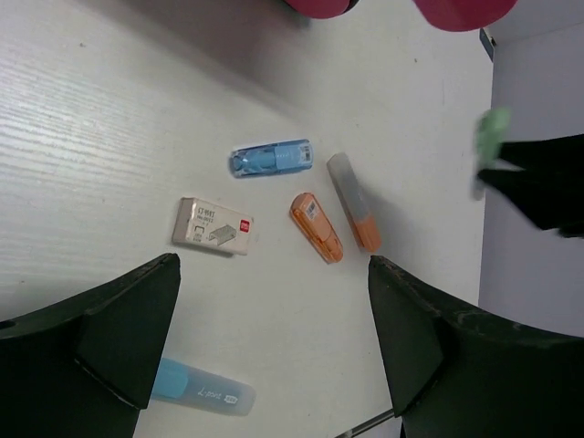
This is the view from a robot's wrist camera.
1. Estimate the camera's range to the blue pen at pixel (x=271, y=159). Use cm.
The distance from the camera to the blue pen at pixel (x=271, y=159) comes out to 28.6 cm.
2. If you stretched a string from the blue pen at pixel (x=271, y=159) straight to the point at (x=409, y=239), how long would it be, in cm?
As the crow flies, the blue pen at pixel (x=271, y=159) to the point at (x=409, y=239) is 29.3 cm.
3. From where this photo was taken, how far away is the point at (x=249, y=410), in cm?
The z-distance from the camera to the point at (x=249, y=410) is 27.9 cm.
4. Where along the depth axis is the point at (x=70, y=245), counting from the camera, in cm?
The scene depth at the point at (x=70, y=245) is 19.6 cm.
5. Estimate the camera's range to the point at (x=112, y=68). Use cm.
The scene depth at the point at (x=112, y=68) is 20.8 cm.
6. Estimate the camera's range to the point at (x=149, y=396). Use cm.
Seen from the camera, the point at (x=149, y=396) lies at a depth of 11.9 cm.
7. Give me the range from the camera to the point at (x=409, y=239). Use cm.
Measured from the camera, the point at (x=409, y=239) is 50.1 cm away.
